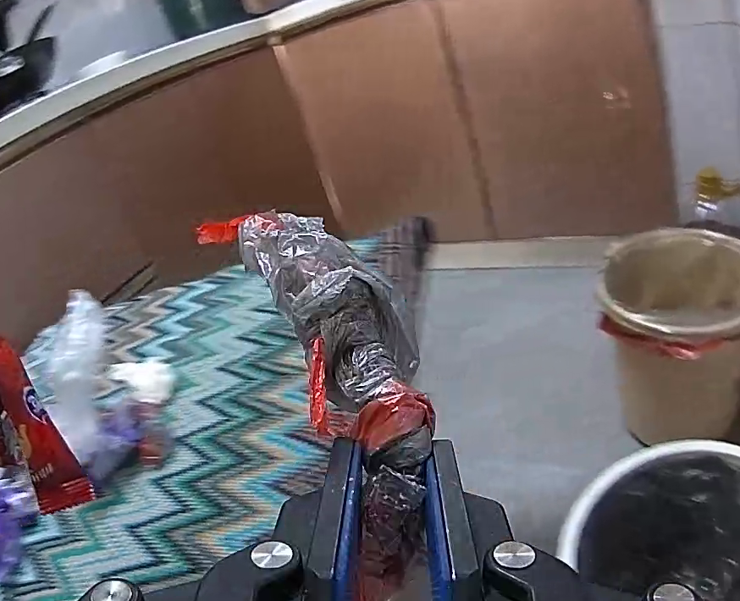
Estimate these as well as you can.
Q1. Identify the one closer to the camera: the point at x=567, y=217 or the point at x=624, y=436.
A1. the point at x=624, y=436

Q2. Give an estimate of the distance between the point at x=94, y=468 and the point at x=571, y=189.
A2. 1.11 meters

Q3. which is deeper the crumpled plastic wrapper near x=345, y=325 or the white bin near x=687, y=555
A3. the white bin

Q4. what depth is the point at x=218, y=52 at
A4. 1.09 meters

Q5. How far off is the crumpled plastic wrapper near x=345, y=325 from the white bin near x=687, y=555?
A5. 0.57 meters

Q6. Along the optical axis, what's the offset from the point at x=431, y=417 to the point at x=571, y=189?
A6. 1.02 meters

